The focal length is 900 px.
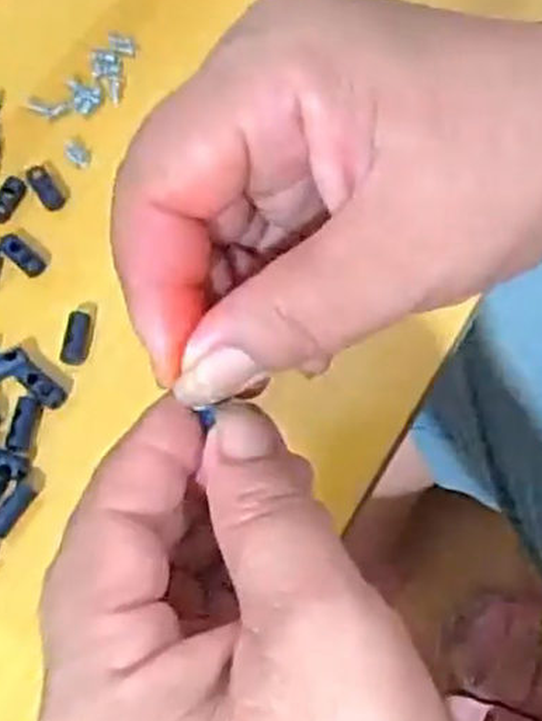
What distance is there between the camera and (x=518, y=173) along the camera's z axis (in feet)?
0.55

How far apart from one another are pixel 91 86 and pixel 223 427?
0.22 metres

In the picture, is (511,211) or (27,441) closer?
(511,211)

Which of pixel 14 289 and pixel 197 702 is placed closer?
pixel 197 702

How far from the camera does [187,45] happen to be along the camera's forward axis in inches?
15.02

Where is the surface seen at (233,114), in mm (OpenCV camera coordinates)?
(-7, -46, 172)

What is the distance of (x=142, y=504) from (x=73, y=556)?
0.057 feet

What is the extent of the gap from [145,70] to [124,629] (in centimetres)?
26.8

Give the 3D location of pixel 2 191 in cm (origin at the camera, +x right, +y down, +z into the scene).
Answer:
(-10.0, -6.3, 34.8)

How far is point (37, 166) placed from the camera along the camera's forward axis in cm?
35.3

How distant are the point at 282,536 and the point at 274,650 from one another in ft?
0.08

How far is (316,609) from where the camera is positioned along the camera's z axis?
16.2 cm

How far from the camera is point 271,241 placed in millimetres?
224

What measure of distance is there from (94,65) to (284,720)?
294 mm

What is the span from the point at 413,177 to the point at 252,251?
0.06m

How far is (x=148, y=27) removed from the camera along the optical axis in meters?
0.38

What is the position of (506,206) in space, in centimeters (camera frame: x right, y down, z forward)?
(4.5, -2.9, 17.0)

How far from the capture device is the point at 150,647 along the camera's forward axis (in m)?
0.17

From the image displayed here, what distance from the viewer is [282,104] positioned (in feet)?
0.56

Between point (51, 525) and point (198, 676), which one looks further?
point (51, 525)

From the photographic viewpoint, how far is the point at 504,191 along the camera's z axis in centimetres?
16.9

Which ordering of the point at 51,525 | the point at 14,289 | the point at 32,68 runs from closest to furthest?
the point at 51,525
the point at 14,289
the point at 32,68

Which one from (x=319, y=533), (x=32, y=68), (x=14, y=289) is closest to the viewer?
(x=319, y=533)
